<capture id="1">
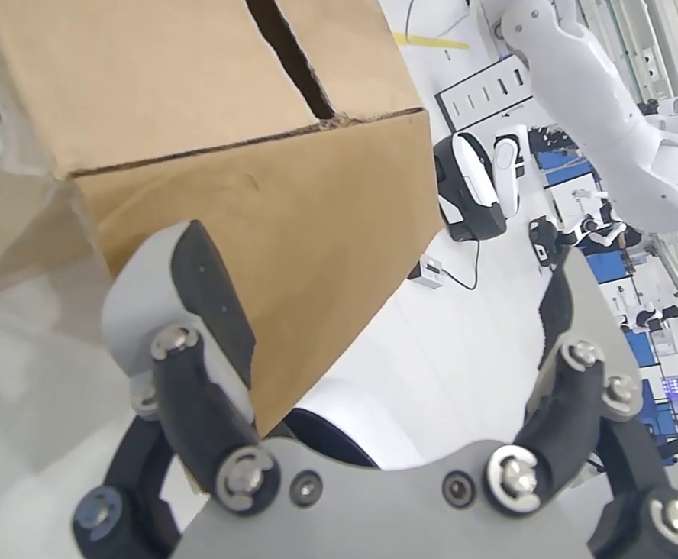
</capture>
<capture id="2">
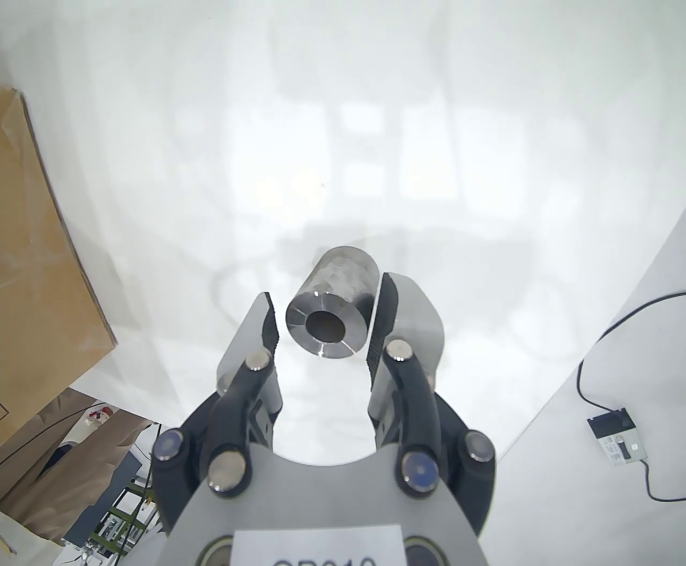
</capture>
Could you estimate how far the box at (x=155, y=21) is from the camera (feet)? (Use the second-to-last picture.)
0.4 ft
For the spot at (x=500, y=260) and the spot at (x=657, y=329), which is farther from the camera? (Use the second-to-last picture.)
the spot at (x=657, y=329)
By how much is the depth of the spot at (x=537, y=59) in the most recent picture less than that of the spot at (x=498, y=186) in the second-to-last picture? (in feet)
6.7 ft
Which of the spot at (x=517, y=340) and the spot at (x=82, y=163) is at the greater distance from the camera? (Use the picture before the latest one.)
the spot at (x=517, y=340)
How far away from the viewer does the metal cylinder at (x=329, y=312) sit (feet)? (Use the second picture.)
0.3 ft
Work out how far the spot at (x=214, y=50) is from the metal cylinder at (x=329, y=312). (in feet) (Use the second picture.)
0.4 ft
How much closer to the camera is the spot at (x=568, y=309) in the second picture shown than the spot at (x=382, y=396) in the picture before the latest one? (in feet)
4.3 ft
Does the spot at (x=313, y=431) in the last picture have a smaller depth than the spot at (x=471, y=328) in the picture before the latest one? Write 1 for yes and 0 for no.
1
